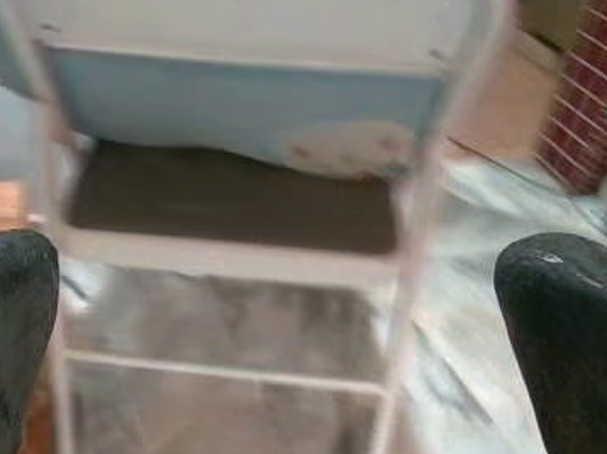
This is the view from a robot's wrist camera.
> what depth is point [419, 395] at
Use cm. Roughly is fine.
It's 107cm away.
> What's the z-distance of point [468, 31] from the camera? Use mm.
Roughly 574mm.
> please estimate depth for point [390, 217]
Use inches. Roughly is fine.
Estimated at 30in.
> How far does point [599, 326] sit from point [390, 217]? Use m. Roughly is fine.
Straight line: 0.69m.
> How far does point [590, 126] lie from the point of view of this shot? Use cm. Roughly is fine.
Somewhere near 149cm.
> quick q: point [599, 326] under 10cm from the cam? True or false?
True.
